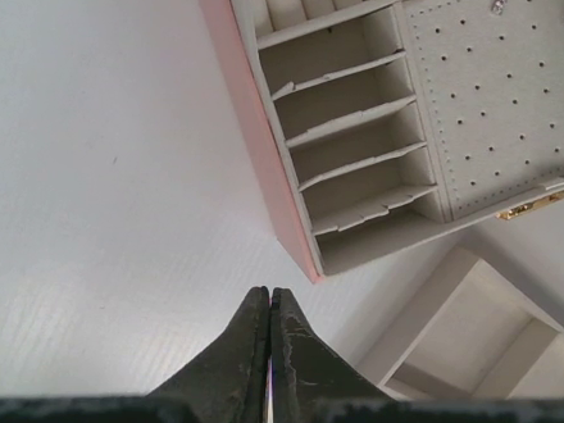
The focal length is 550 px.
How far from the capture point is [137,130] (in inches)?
11.42

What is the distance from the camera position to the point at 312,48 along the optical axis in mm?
236

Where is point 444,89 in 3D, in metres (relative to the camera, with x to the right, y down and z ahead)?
(0.070, -0.053, 0.240)

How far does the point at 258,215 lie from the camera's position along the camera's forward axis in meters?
0.313

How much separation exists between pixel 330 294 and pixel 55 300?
157 millimetres

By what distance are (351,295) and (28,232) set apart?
0.615 ft

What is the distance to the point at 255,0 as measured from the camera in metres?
0.221

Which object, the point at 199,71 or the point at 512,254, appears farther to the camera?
the point at 512,254

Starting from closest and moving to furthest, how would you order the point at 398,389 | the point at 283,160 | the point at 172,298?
1. the point at 283,160
2. the point at 172,298
3. the point at 398,389

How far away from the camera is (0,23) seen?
266 millimetres

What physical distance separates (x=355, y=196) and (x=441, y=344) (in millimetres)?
156

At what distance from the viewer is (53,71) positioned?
27.5 centimetres

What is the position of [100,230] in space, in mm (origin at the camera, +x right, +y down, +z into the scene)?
(-98, 10, 296)

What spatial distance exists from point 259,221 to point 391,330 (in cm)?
11.0

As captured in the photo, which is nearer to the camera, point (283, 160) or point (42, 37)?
point (283, 160)

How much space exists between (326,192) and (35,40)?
16.1cm

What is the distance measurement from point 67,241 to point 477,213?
0.209 metres

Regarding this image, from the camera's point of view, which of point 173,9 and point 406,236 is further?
point 173,9

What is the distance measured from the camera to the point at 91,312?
30.4 centimetres

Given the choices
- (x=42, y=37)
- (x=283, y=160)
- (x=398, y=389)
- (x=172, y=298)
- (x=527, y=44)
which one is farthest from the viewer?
(x=398, y=389)

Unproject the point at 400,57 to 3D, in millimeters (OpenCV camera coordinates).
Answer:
(49, -64, 232)

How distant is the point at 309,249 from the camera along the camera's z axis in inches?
9.20

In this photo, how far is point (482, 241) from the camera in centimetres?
34.9
